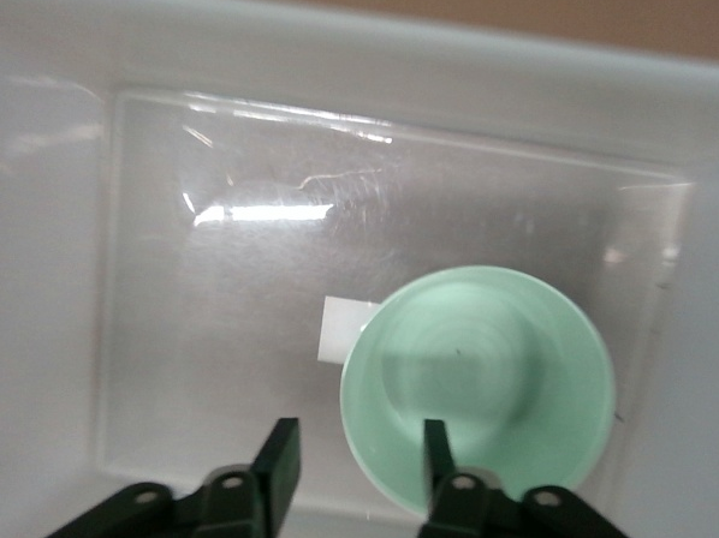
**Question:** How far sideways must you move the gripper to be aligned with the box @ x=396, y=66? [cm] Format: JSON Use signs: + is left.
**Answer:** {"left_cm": -1.3}

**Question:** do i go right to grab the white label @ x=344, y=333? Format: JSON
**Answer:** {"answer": false}

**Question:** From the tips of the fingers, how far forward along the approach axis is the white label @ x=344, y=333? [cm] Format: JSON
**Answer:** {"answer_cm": 9.0}

